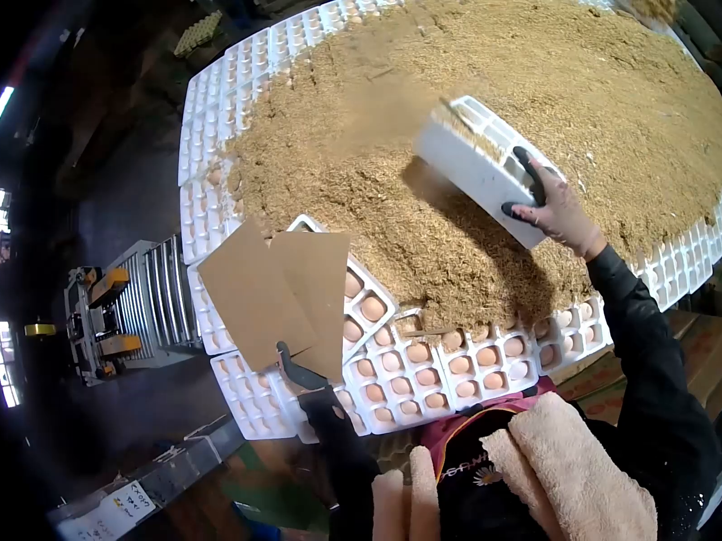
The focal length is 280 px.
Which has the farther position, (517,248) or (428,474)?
(517,248)

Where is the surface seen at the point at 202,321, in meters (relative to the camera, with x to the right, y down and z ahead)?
(-0.431, 0.138, 0.653)

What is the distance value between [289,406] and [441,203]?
0.549 m

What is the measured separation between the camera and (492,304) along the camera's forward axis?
0.449 metres

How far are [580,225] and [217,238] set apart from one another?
0.754 metres

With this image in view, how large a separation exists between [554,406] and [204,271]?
0.594m

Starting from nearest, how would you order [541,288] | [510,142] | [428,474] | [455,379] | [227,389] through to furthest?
[428,474], [510,142], [541,288], [455,379], [227,389]

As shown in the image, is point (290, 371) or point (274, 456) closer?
point (290, 371)

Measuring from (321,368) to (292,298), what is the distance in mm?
128

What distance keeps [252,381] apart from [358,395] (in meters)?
0.270

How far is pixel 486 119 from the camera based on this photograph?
38.4 cm

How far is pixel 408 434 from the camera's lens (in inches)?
23.50

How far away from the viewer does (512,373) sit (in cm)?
47.8

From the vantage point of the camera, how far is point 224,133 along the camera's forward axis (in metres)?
0.657

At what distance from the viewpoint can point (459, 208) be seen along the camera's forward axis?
457 mm

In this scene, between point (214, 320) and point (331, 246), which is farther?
point (214, 320)

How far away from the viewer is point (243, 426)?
2.032ft

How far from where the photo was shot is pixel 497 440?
19.6cm

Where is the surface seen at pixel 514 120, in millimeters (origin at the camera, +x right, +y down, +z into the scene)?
(325, -324, 464)

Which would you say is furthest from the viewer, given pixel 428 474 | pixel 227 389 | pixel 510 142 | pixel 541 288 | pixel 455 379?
pixel 227 389

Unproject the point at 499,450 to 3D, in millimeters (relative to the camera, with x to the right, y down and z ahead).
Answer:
(118, 162, 184)

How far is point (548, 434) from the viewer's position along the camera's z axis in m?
0.156

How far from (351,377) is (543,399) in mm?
405
